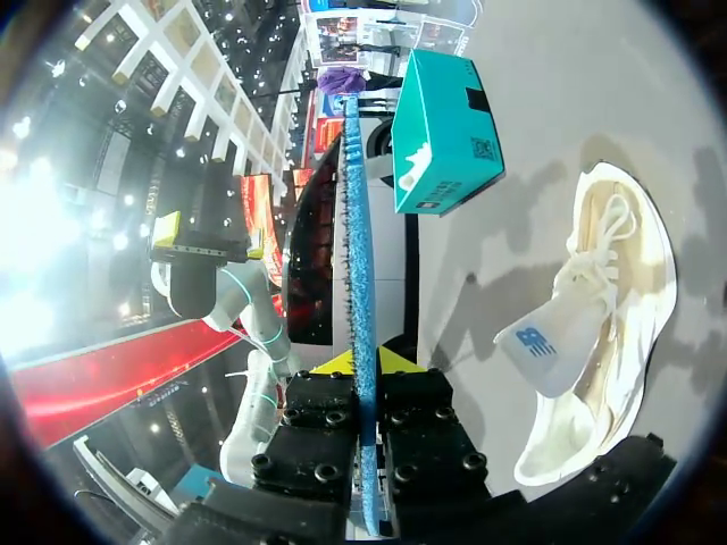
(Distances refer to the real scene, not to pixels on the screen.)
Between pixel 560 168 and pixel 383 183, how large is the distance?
8.568 feet

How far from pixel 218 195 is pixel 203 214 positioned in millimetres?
710

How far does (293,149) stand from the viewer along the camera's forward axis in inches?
256.53

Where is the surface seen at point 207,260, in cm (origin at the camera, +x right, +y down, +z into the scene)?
(-19.2, -0.2, 24.6)

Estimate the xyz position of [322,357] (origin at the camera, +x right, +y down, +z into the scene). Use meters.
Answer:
(-0.499, 1.080, 2.565)

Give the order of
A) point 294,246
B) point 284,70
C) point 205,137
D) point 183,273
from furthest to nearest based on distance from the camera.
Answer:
1. point 284,70
2. point 205,137
3. point 294,246
4. point 183,273

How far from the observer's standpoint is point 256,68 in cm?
515.3

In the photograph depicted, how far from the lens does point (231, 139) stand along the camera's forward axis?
17.514ft

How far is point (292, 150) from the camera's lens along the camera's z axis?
651.6cm

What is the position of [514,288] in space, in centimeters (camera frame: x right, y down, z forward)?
(24.3, 4.4, 34.0)

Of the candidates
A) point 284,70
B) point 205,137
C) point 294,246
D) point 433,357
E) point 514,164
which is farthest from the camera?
point 284,70

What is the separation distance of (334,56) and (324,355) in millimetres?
7975

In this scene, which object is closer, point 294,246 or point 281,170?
point 294,246

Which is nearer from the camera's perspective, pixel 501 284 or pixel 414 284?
pixel 501 284

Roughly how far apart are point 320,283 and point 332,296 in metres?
0.204

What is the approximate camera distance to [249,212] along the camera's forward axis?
19.715ft

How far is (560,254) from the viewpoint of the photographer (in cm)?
23.2

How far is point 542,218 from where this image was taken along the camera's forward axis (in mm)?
265

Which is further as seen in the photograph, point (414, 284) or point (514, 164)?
point (414, 284)

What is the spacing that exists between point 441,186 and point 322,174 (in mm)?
2421

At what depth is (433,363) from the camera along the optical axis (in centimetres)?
74.5

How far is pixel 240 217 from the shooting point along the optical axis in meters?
6.236

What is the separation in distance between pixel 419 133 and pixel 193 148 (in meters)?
6.033
